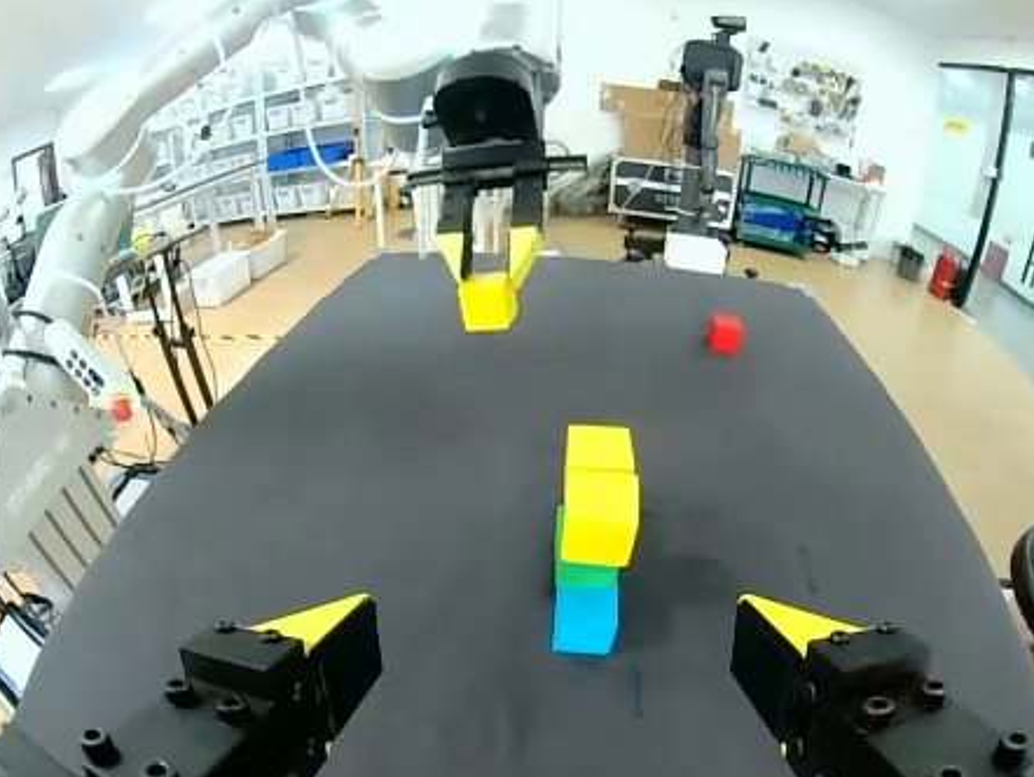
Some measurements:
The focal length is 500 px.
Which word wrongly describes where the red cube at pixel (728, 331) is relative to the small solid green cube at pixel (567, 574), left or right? Left.
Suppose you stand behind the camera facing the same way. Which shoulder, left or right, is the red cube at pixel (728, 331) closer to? Right.
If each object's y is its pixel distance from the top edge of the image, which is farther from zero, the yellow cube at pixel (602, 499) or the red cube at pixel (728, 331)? The yellow cube.
